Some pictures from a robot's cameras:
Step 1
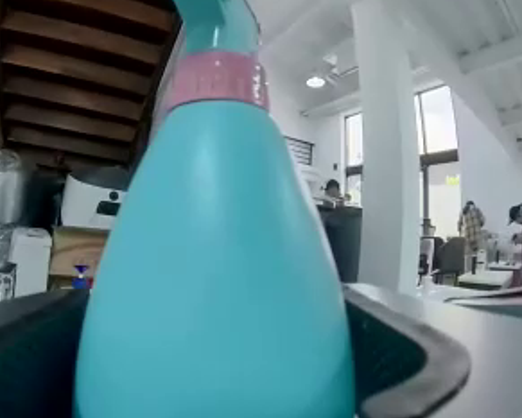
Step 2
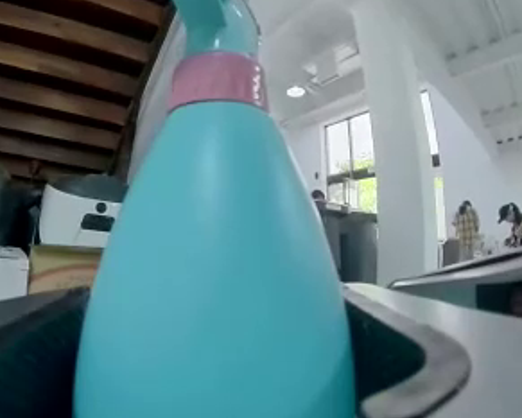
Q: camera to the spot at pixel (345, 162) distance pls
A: 7.50 meters.
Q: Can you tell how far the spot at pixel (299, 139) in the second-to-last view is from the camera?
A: 7.59 meters.
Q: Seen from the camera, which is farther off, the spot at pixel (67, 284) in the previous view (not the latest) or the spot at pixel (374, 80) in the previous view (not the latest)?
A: The spot at pixel (374, 80) in the previous view (not the latest).
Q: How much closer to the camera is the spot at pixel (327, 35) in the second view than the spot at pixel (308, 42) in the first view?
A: 0.74 meters.
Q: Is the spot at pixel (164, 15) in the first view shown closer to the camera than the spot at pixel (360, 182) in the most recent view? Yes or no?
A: Yes.
